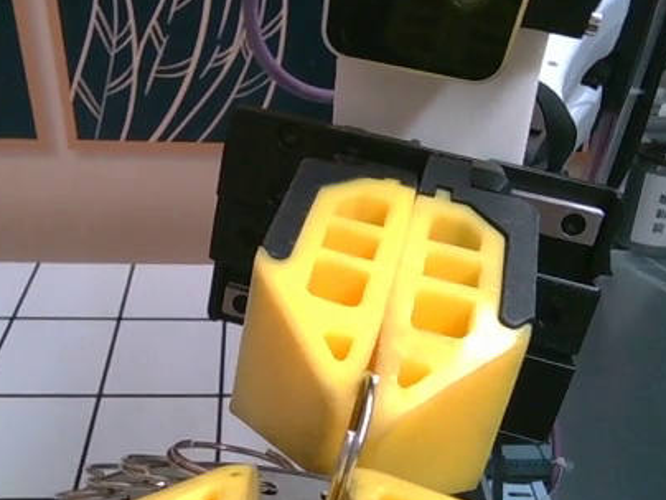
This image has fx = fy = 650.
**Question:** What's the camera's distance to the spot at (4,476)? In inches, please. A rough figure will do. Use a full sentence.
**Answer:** From the lens, the spot at (4,476) is about 18 in away.

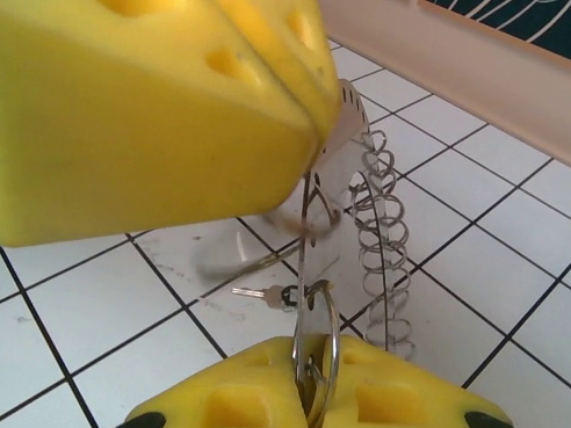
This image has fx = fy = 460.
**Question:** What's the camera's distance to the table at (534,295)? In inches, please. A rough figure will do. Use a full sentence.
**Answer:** From the lens, the table at (534,295) is about 17 in away.

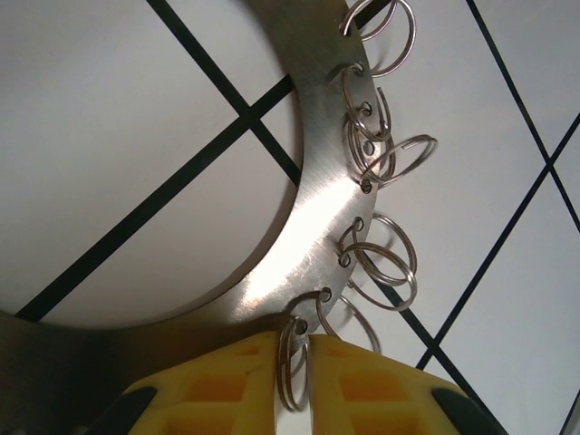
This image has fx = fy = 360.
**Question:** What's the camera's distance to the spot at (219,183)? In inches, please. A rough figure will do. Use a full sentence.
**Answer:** From the lens, the spot at (219,183) is about 4 in away.

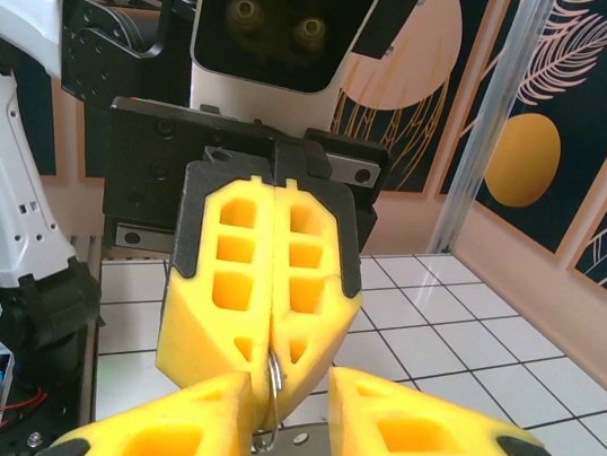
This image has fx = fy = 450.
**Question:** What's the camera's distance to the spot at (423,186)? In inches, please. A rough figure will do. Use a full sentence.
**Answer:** From the lens, the spot at (423,186) is about 37 in away.

